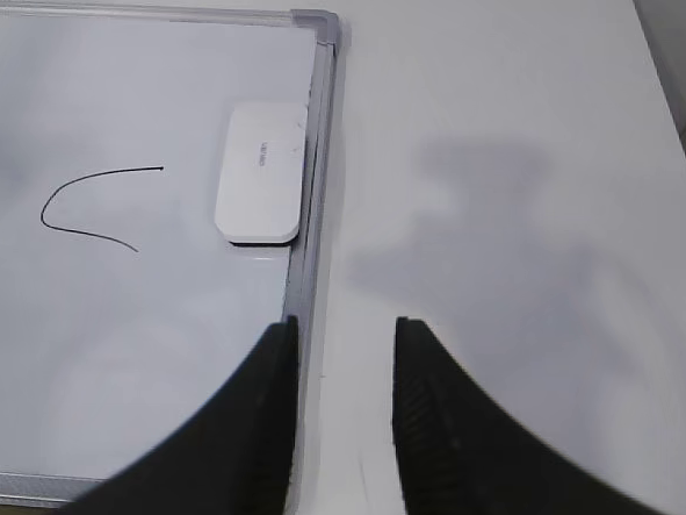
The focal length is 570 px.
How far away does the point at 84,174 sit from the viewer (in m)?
0.460

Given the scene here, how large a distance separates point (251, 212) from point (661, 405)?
304 mm

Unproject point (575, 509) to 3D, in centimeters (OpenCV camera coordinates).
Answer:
(2.5, 2.8, 6.4)

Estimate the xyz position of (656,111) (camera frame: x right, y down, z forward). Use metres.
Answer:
(0.277, -0.129, 0.501)

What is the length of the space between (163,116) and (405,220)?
0.228 m

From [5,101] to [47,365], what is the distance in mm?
257

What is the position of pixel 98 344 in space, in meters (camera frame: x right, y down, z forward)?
(-0.164, 0.058, 0.389)

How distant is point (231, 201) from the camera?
0.410 metres

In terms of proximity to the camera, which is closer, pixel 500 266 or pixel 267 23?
pixel 500 266

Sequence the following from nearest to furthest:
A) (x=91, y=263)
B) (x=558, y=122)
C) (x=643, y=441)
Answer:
(x=643, y=441) → (x=91, y=263) → (x=558, y=122)

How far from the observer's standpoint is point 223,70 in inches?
20.42

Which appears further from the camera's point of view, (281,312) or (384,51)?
(384,51)

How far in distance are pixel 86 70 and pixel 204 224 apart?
20.9cm

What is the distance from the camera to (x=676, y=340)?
0.400 meters

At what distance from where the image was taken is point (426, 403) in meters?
0.093

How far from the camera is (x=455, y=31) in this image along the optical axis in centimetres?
55.0

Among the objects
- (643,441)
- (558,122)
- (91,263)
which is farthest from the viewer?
(558,122)

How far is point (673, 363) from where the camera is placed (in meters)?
0.392

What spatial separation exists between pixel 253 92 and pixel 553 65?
0.279m

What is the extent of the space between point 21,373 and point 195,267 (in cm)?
12.8

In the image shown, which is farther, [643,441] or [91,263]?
[91,263]

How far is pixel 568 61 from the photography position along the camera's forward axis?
53.1cm

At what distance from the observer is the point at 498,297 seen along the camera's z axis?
41.6cm
